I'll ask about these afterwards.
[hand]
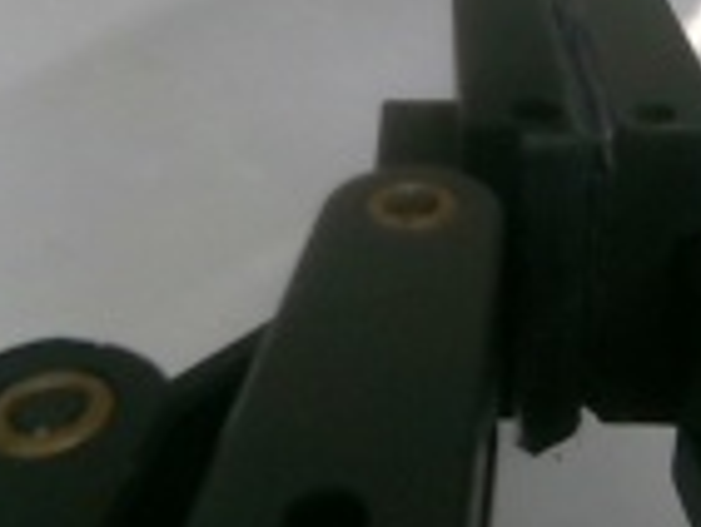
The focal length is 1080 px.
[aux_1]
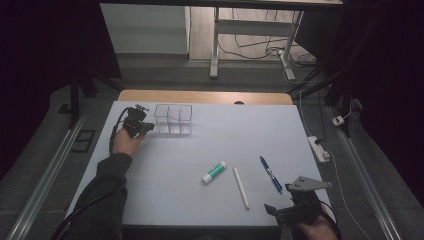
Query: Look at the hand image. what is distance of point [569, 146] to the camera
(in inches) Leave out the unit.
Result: 3.3
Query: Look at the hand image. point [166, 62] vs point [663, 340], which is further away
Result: point [166, 62]
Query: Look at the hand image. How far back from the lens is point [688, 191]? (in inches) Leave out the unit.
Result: 3.3
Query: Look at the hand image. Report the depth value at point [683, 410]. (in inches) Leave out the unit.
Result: 3.5
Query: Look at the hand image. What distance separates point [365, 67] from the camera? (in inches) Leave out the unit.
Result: 5.3
